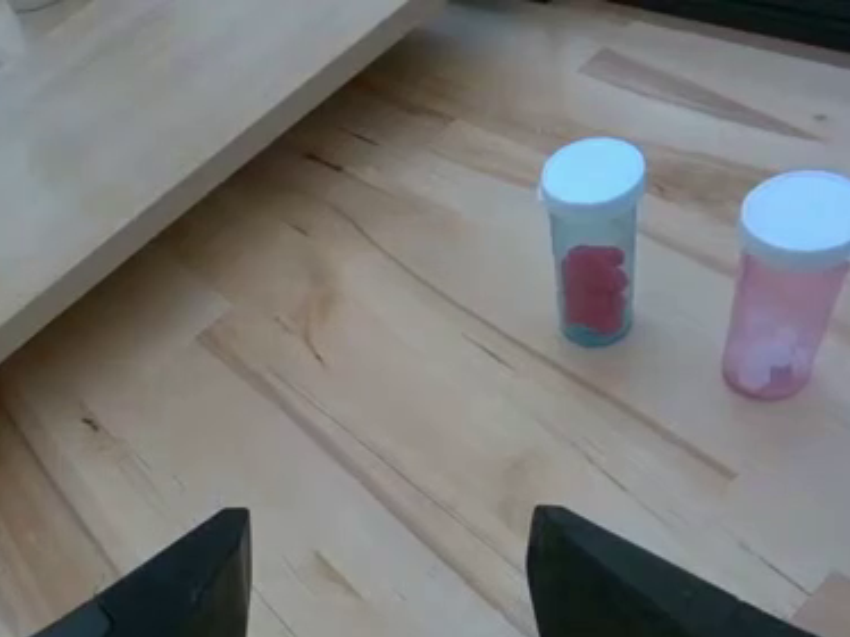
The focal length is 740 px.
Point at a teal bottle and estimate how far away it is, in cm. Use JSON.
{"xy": [596, 240], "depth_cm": 20.2}
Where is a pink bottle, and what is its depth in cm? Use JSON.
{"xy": [796, 278], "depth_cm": 17.3}
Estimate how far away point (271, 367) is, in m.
0.278
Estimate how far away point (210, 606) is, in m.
0.081
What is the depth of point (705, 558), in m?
0.196
